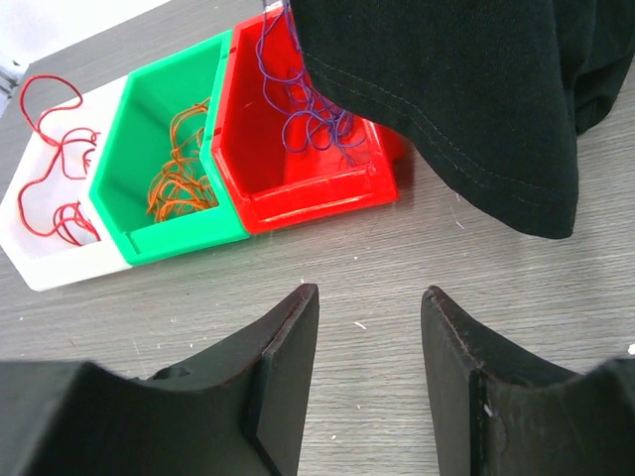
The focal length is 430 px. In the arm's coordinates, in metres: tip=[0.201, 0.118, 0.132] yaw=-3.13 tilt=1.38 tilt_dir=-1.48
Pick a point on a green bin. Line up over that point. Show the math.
Green bin: at (169, 84)
Where the gripper would land: (453, 368)
Offset right in the picture: about -0.230 m
Offset up in the picture: about 0.269 m
Picture right, in the arm's axes = (cos(yaw), sin(yaw)) = (cos(-3.13), sin(-3.13)) = (-1.000, -0.012)
Picture up, in the arm's axes = (-sin(yaw), cos(yaw)) = (0.012, -1.000)
Move = offset right * picture right + offset up * picture up = -0.230 * (-1.000, -0.012) + 0.269 * (0.012, -1.000) = (0.233, -0.266) m
Target = tip + move = (0.201, 0.118) + (0.233, -0.266) = (0.434, -0.148) m
Length of the move = sqrt(0.233^2 + (-0.266)^2) = 0.354 m
Lined up to begin with (within 0.02 m)? 0.354 >= 0.02, so no
